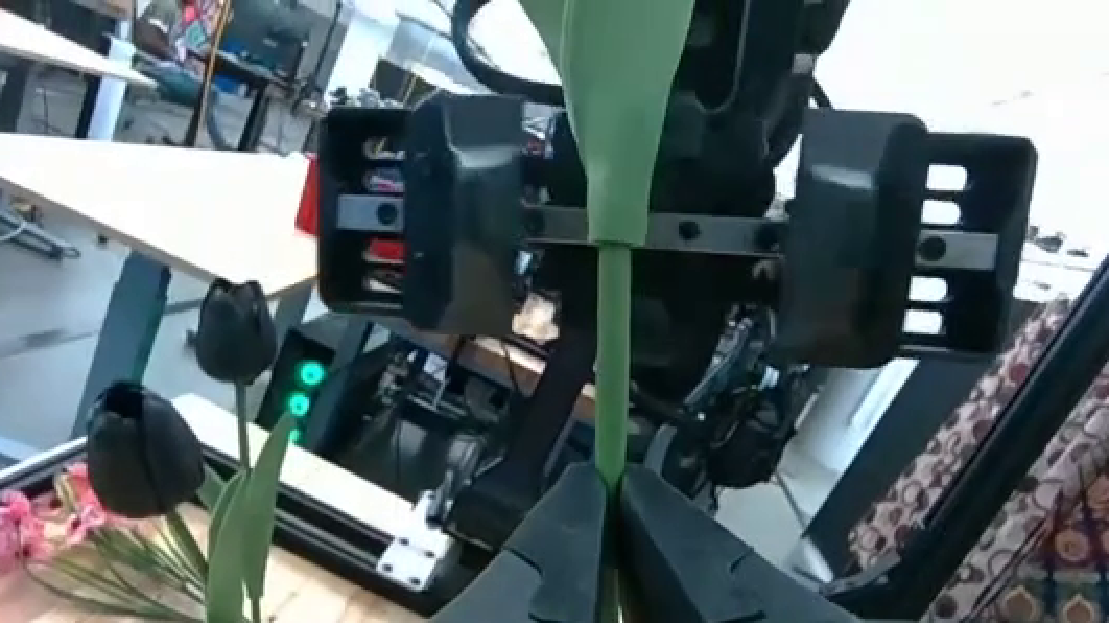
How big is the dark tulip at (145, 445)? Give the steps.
Real size: about 4.2 cm
Edge pixels: (145, 389), (145, 517)
Apparent size = 517 - 389 = 128 px
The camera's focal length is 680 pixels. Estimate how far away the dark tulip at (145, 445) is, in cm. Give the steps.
Depth = focal length * real size / apparent size = 680 * 4.2 / 128 = 22.3 cm
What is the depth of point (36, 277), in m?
2.969
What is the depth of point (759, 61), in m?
0.176
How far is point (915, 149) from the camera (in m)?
0.141
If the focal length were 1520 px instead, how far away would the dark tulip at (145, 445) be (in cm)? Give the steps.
Depth = focal length * real size / apparent size = 1520 * 4.2 / 128 = 49.9 cm
